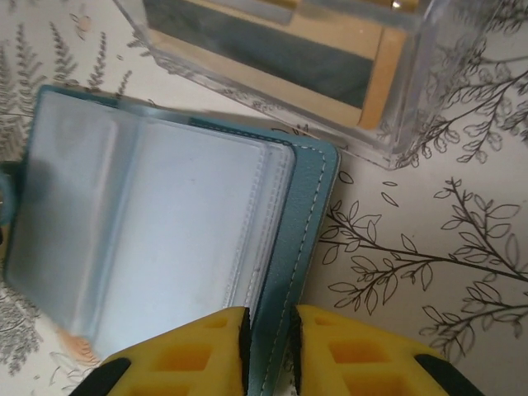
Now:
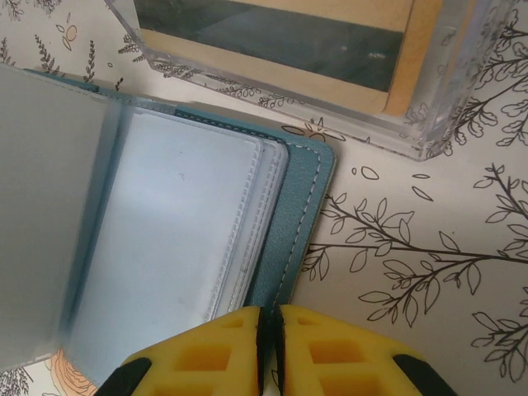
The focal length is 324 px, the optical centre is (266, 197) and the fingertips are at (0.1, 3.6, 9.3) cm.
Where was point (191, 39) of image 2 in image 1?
[193, 44]
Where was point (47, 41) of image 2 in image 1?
[61, 29]
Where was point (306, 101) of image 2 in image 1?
[293, 110]
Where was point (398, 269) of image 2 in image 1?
[364, 264]
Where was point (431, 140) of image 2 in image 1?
[399, 153]
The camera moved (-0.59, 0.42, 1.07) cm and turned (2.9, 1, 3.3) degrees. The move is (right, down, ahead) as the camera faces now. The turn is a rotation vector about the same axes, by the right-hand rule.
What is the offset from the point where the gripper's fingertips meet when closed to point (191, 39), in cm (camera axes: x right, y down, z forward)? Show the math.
Same point in image 1: (193, 44)
Lens distortion: small
Corrected for the turn = (193, 44) rotated by (-2.9, -1, -3.3) degrees = (181, 67)
Shift in y = 67 - 39 = 28 px
Pixels from centre = 67 - 197 = -130 px
Depth = (focal length * move down - pixels from centre * move ahead) / shift = (324 * 0.42 - (-130) * 1.07) / 28 = (136.08 - (-139.1)) / 28 = 275.18 / 28 = 9.8 cm
Right of the camera = (x - centre x) * depth / focal length = (191 - 266) * 9.8 / 324 = -2.3 cm
Down from the camera = (y - centre y) * depth / focal length = (39 - 197) * 9.8 / 324 = -4.8 cm
From the fingertips = (right, down, depth) - fingertips = (-2.3, -4.8, 9.8) - (0.1, 3.6, 9.3) = (-2.4, -8.4, 0.5) cm
Between the fingers? no
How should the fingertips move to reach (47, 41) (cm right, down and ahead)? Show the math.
Same point in image 1: (61, 29)
Lens distortion: small
Corrected for the turn = (61, 29) rotated by (-2.9, -1, -3.3) degrees = (49, 59)
Shift in y = 59 - 41 = 18 px
Pixels from centre = 59 - 197 = -138 px
Depth = (focal length * move down - pixels from centre * move ahead) / shift = (324 * 0.42 - (-138) * 1.07) / 18 = (136.08 - (-147.66)) / 18 = 283.74 / 18 = 15.8 cm
Right of the camera ≈ -10.9 cm
Down from the camera ≈ -7.7 cm
From the fingertips = (right, down, depth) - fingertips = (-10.9, -7.7, 15.8) - (0.1, 3.6, 9.3) = (-11.0, -11.3, 6.5) cm
Between the fingers? no
